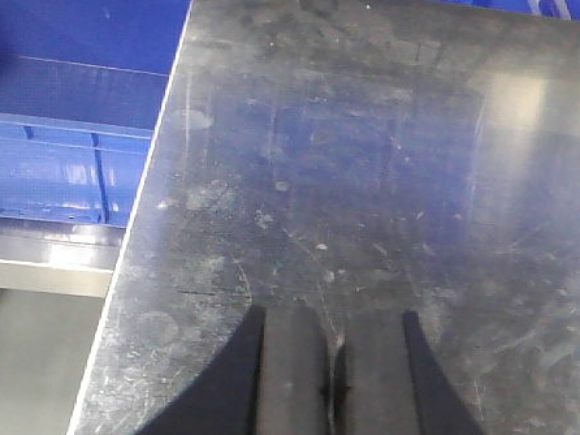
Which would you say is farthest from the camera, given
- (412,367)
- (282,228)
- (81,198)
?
(81,198)

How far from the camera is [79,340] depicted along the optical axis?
114.1 cm

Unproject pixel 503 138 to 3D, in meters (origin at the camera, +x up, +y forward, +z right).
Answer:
(0.048, 0.394, 0.131)

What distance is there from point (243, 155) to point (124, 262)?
0.093 m

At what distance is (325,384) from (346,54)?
36.2cm

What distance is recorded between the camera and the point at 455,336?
0.294m

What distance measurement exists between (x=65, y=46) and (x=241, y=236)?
0.785 m

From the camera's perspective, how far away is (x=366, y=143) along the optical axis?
1.229 ft

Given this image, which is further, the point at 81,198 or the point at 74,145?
the point at 81,198

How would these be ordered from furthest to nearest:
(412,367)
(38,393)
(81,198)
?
(38,393) → (81,198) → (412,367)

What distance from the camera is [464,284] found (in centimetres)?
31.4

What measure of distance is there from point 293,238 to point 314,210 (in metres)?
0.023

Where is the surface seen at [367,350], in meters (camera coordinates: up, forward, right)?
(-0.021, 0.102, 0.012)

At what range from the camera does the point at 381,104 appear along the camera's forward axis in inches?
15.81

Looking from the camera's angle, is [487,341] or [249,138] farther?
[249,138]

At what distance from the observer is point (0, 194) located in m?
0.779

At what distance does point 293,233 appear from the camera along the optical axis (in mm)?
323

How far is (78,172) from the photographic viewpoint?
0.747 m

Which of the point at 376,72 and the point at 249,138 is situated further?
the point at 376,72

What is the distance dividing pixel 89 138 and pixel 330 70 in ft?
1.219

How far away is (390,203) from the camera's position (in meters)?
0.345

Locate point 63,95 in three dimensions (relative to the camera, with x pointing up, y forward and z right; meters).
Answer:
(0.177, 0.961, -0.329)

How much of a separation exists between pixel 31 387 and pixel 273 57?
33.77 inches
